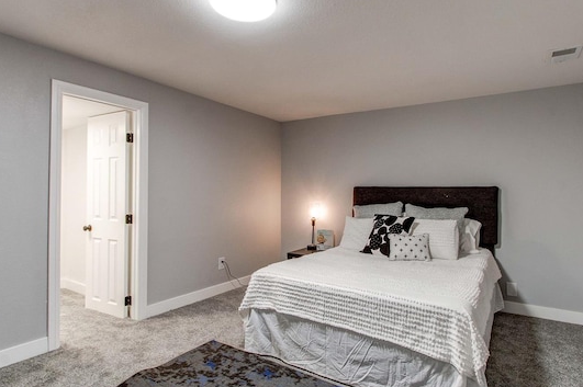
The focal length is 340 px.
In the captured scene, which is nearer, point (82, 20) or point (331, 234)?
point (82, 20)

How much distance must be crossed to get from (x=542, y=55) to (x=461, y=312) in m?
2.14

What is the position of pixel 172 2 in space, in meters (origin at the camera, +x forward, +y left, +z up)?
(2.00, 0.68, 1.10)

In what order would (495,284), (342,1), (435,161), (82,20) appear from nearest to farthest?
(342,1) < (82,20) < (495,284) < (435,161)

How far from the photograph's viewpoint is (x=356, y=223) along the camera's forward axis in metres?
3.72

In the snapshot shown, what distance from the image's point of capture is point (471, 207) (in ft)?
11.5

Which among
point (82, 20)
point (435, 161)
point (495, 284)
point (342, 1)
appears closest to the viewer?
point (342, 1)

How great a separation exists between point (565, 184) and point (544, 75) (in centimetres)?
109

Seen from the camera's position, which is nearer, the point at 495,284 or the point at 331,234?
the point at 495,284

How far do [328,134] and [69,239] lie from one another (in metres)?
3.76

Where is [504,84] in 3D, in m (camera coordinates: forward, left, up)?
(3.20, -2.10, 1.07)

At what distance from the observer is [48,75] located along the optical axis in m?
2.70

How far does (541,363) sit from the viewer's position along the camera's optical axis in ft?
7.71

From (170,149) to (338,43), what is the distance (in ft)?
6.86

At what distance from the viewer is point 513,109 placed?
340 cm

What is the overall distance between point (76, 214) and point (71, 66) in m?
2.40

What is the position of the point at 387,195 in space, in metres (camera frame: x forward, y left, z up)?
(4.06, -1.18, -0.03)

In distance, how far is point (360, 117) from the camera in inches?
174

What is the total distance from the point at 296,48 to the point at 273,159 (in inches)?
101

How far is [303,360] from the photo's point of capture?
7.82ft

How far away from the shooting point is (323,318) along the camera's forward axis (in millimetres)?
2231

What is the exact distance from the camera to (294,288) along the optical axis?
7.84 ft

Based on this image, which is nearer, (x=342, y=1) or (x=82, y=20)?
(x=342, y=1)
